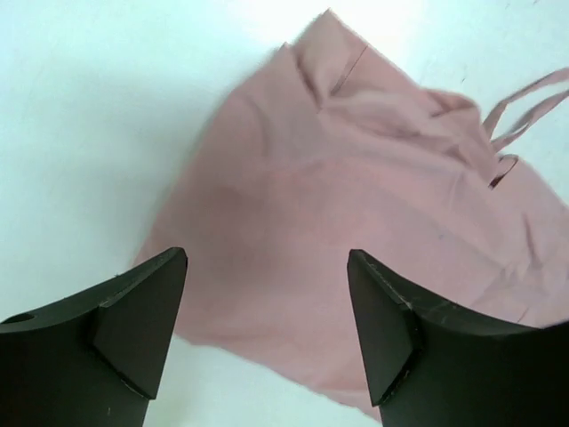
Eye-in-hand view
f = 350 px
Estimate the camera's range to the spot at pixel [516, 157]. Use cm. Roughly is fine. 27 centimeters
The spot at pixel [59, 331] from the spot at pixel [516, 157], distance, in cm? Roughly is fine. 31 centimeters
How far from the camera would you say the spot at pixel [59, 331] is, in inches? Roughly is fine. 3 inches
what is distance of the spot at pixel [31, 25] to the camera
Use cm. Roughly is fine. 22 centimeters
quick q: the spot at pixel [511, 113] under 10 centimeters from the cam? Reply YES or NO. NO
